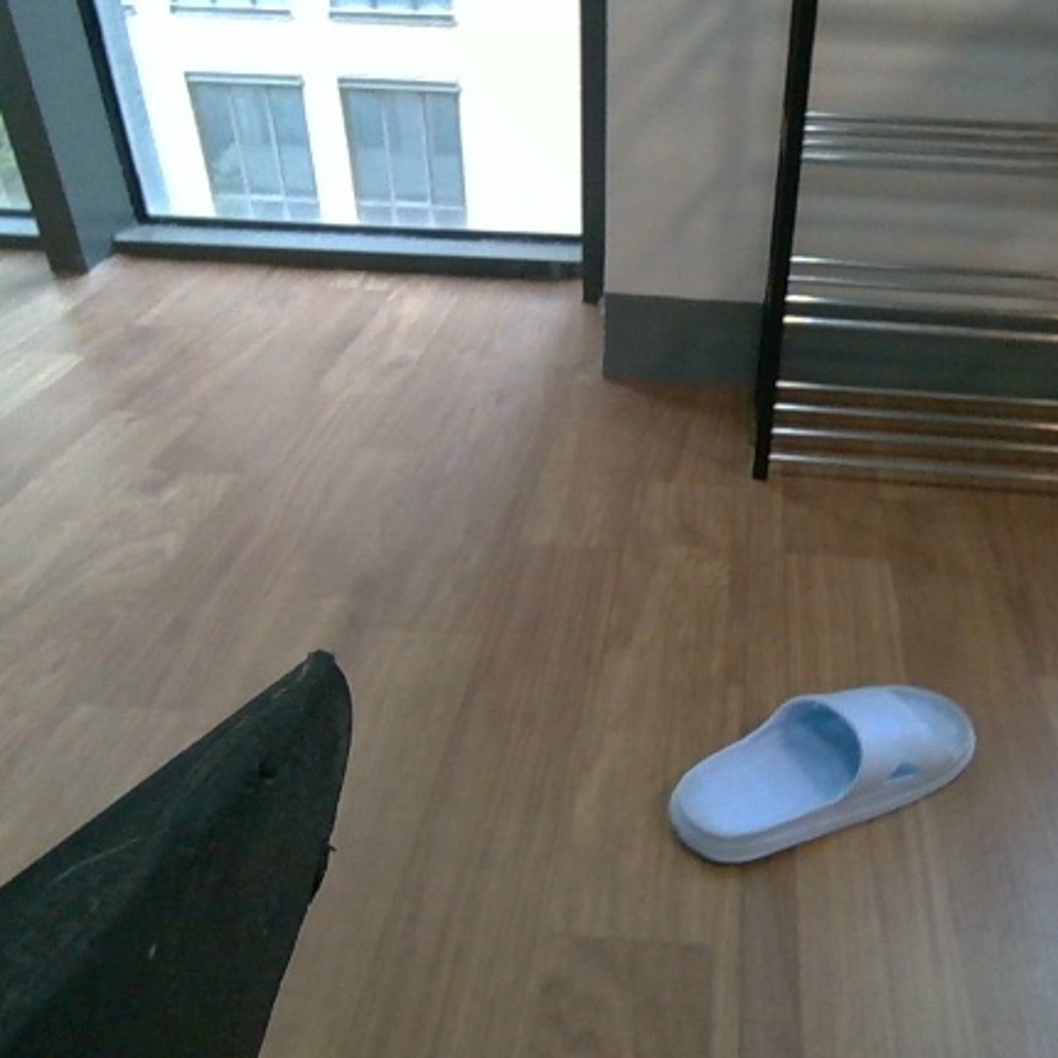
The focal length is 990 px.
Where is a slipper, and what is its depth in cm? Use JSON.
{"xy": [835, 761], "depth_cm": 71.5}
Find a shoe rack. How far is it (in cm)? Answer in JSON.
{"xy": [818, 424], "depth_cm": 121.1}
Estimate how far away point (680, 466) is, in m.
1.106
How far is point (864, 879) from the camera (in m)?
0.659
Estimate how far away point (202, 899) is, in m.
0.074
